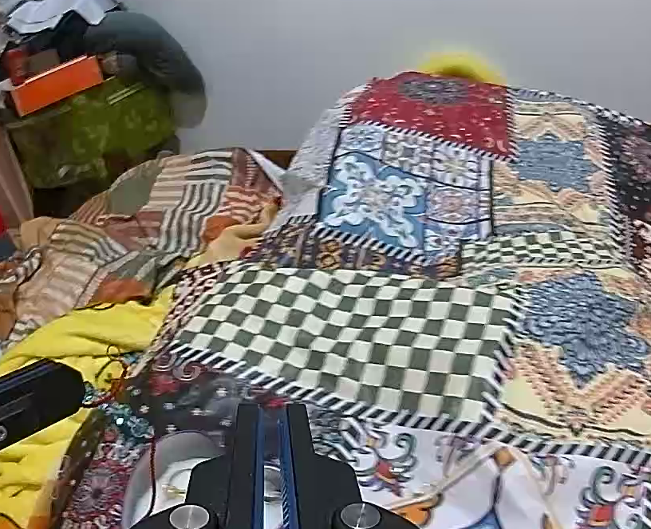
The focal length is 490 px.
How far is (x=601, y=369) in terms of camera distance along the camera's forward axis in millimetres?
294

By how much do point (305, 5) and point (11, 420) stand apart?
1.527 metres

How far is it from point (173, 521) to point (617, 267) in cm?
45.9

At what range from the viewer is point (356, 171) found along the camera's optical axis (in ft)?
2.002

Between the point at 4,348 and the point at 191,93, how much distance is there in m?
1.302

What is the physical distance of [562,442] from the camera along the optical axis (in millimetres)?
256

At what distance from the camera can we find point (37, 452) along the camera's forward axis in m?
0.379

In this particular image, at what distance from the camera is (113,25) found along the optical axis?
4.336 ft

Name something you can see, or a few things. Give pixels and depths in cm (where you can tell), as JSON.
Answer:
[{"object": "dish", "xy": [164, 490], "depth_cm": 25.0}, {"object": "red cord", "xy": [120, 382]}]

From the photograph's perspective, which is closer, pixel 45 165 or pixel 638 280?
pixel 638 280

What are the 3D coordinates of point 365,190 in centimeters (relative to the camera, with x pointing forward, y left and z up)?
(59.5, -5.0, 9.0)

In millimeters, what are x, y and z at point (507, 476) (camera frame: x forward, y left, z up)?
(245, -105, -115)

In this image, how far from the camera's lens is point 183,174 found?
1.074 metres

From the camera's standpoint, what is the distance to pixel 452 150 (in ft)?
2.159

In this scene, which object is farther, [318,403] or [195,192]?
[195,192]

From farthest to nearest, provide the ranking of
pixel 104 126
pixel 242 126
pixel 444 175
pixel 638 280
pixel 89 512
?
pixel 242 126, pixel 104 126, pixel 444 175, pixel 638 280, pixel 89 512

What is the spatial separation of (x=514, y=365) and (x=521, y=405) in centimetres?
3.0

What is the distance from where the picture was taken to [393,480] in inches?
10.90
